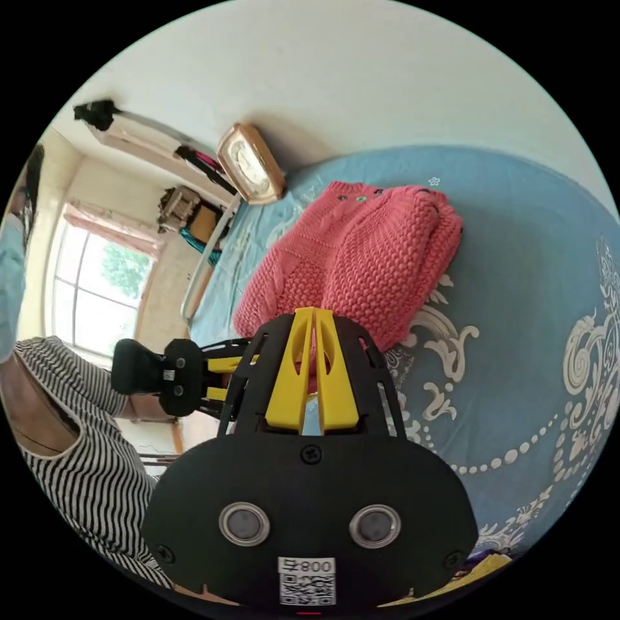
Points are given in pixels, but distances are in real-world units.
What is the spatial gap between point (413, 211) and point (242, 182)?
854mm

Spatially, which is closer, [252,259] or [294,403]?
[294,403]

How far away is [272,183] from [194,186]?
1.554m

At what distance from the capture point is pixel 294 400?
0.217 ft

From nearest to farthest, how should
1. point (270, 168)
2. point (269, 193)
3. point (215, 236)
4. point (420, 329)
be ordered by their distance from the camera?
1. point (420, 329)
2. point (270, 168)
3. point (269, 193)
4. point (215, 236)

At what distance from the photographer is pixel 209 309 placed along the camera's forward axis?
29.84 inches

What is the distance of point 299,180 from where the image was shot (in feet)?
1.741

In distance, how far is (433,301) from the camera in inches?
7.96

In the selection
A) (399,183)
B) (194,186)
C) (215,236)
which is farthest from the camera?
(194,186)

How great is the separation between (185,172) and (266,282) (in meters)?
1.899

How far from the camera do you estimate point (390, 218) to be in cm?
17.7

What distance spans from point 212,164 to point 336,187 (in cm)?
90.0

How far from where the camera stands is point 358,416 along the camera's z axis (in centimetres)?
6.1

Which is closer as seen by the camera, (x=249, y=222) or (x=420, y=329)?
(x=420, y=329)

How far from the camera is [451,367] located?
171 millimetres

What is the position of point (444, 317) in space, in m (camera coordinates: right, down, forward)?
(0.162, 0.002, 0.189)

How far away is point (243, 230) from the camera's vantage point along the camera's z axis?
0.748 m

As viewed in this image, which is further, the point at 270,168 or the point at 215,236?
the point at 215,236

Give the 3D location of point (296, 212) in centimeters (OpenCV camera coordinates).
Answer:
(-4.6, -30.5, 48.5)

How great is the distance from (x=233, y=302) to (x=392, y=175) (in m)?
0.585

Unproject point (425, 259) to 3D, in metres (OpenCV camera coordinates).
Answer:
(0.110, -0.054, 0.153)

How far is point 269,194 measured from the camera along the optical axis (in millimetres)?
615

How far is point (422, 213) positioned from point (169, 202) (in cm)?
224.1
